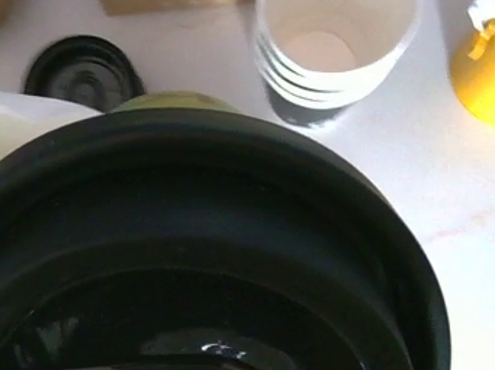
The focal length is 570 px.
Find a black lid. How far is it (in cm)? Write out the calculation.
Position in the image: (82, 70)
Endpoints: (35, 59), (143, 84)
Apparent size = sqrt((143 - 35)^2 + (84 - 59)^2) = 111 px
Real size: about 8.3 cm
Depth = focal length * real size / apparent size = 570 * 8.3 / 111 = 42.6 cm
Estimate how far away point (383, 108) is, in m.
0.457
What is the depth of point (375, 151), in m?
0.454
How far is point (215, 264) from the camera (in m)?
0.067
